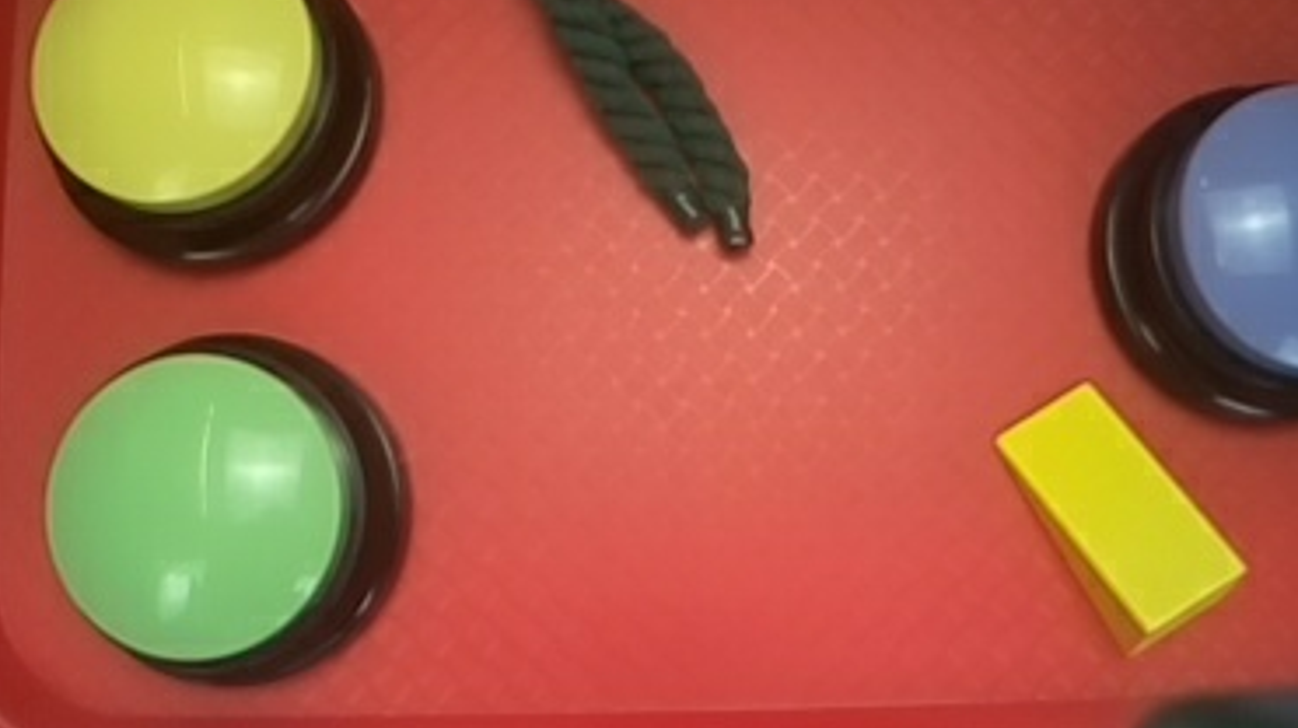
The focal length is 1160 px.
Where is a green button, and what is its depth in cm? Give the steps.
Location: (197, 516)
Opposite edges: (87, 616), (302, 400)
Span in the image = sqrt((302 - 87)^2 + (616 - 400)^2) = 305 px
True span: about 7.0 cm
Depth = focal length * true span / span in the image = 1160 * 7.0 / 305 = 26.6 cm
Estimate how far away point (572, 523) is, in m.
0.294
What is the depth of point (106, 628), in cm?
26.0
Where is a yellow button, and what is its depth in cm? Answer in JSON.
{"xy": [173, 71], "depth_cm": 26.7}
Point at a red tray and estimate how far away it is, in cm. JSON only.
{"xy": [732, 551], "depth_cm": 29.4}
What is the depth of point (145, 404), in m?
0.261
